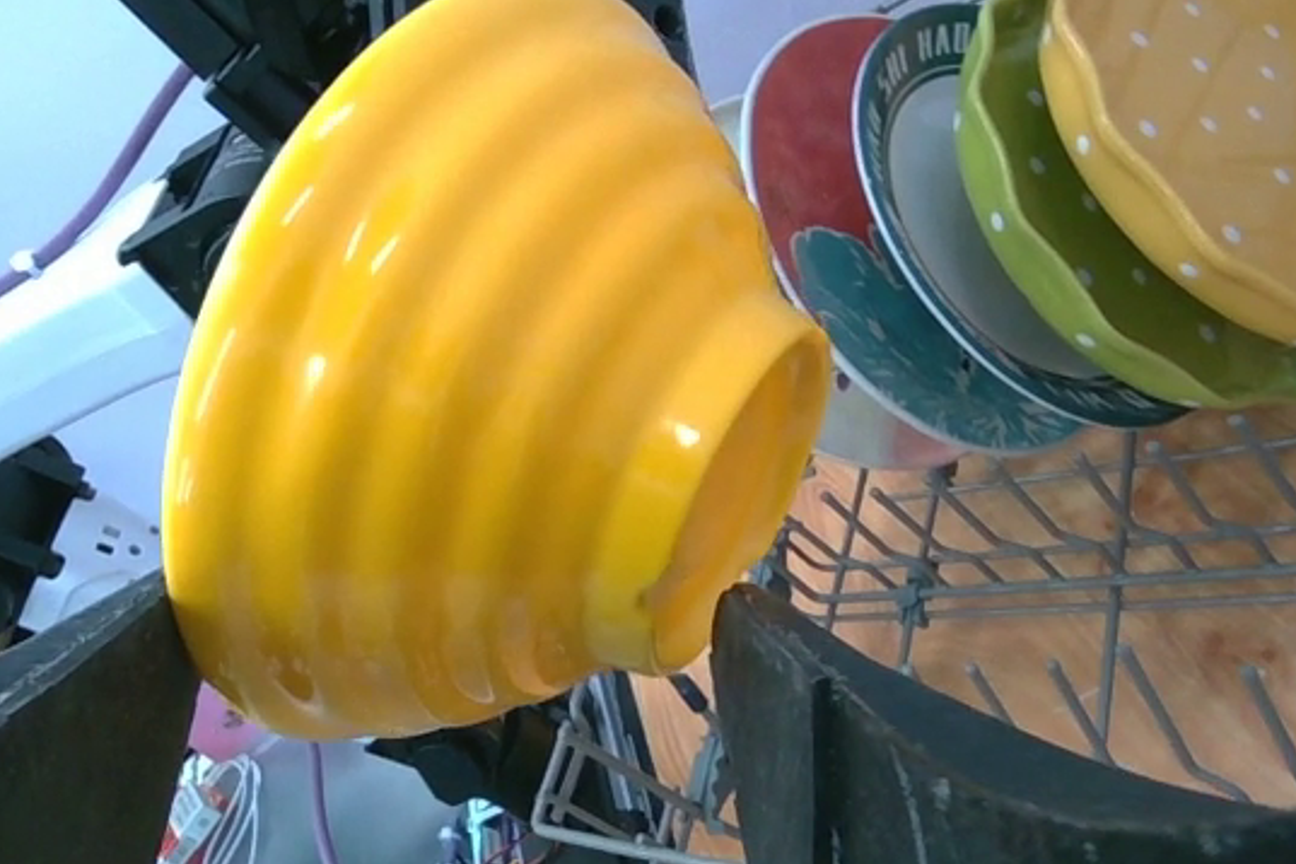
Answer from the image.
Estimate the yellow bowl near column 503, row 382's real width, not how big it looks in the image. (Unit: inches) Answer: approximately 3.6 inches
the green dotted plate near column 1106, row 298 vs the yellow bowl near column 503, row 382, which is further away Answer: the green dotted plate
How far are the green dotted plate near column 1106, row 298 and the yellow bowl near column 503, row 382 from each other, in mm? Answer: approximately 311 millimeters
